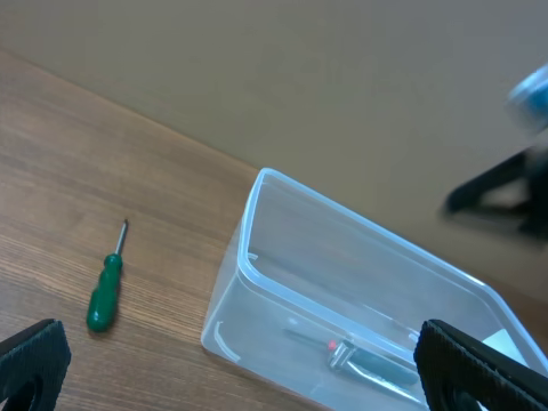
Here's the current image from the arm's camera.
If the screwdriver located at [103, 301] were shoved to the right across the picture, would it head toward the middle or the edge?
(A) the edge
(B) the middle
B
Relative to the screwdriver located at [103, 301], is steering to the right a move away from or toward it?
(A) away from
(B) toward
A
